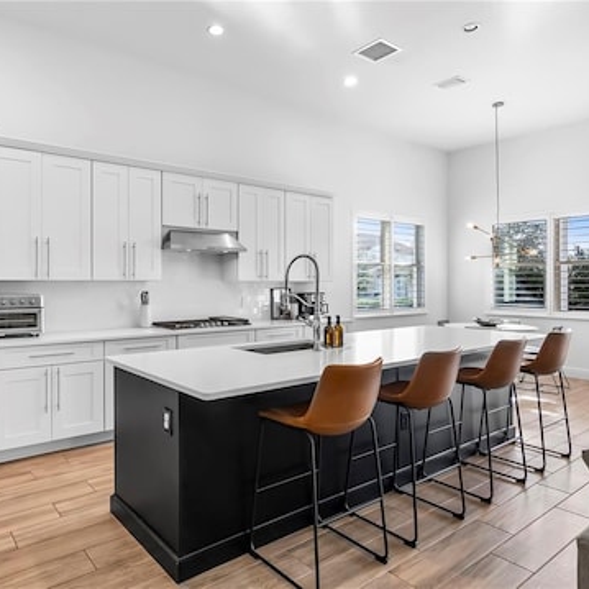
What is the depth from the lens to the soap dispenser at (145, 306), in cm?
474.8
